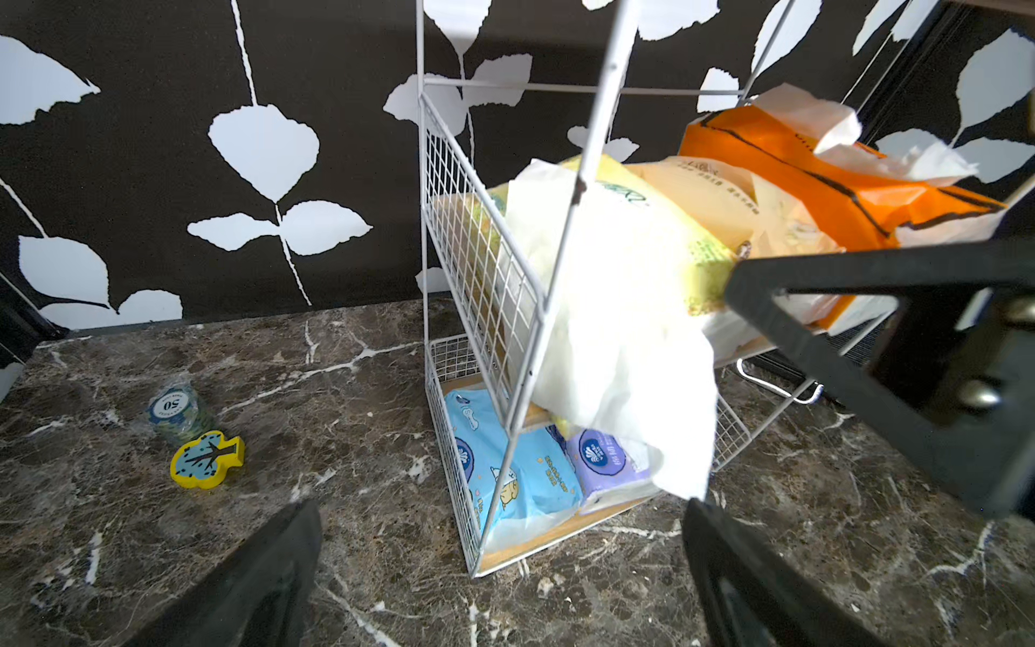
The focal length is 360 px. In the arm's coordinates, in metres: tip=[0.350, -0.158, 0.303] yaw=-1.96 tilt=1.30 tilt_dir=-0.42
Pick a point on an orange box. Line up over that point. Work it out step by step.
Orange box: pixel (828, 173)
Going straight down, the gripper lands: below the image
Offset right in the image ~ 0.179 m
Offset up in the image ~ 0.169 m
Image right, in the arm's axes = (cos(yaw), sin(yaw)) = (cos(-1.96), sin(-1.96)) = (-0.379, -0.925)
Image up, in the arm's axes = (-sin(yaw), cos(yaw)) = (0.925, -0.379)
Move = offset right * image right + offset up * image up = 0.179 * (-0.379, -0.925) + 0.169 * (0.925, -0.379) = (0.088, -0.230) m
Target = tip + move = (0.350, -0.158) + (0.088, -0.230) = (0.438, -0.388) m
Length of the move = sqrt(0.088**2 + (-0.230)**2) = 0.246 m
Lined up already (within 0.02 m)? 0.246 >= 0.02, so no
